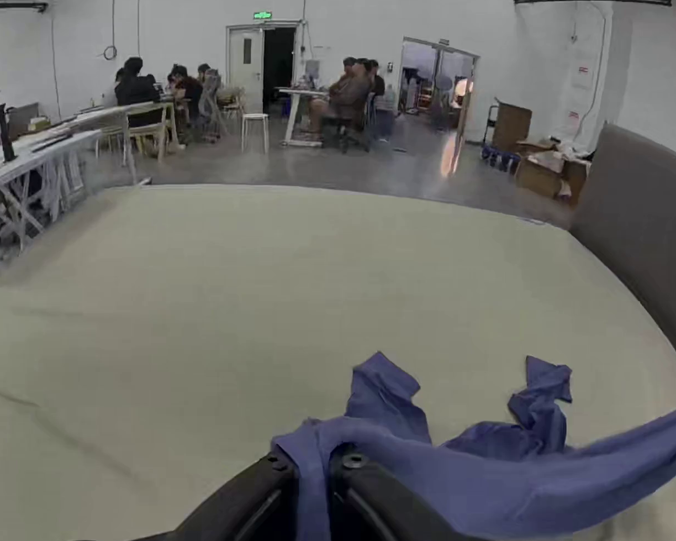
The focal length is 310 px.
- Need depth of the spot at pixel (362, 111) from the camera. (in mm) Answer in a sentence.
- In camera coordinates, the spot at pixel (362, 111) has a depth of 3780 millimeters.
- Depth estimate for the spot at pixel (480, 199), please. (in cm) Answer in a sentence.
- The camera is separated from the spot at pixel (480, 199) by 314.3 centimeters.
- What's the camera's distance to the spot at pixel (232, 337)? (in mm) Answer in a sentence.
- From the viewpoint of this photo, the spot at pixel (232, 337) is 467 millimeters away.
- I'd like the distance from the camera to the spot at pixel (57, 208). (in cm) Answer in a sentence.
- Relative to the camera, the spot at pixel (57, 208) sits at a depth of 76.7 centimeters.
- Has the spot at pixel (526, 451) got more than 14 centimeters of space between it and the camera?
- yes
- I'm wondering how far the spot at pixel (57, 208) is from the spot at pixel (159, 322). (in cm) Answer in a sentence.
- The actual distance between the spot at pixel (159, 322) and the spot at pixel (57, 208) is close to 77.4 centimeters.
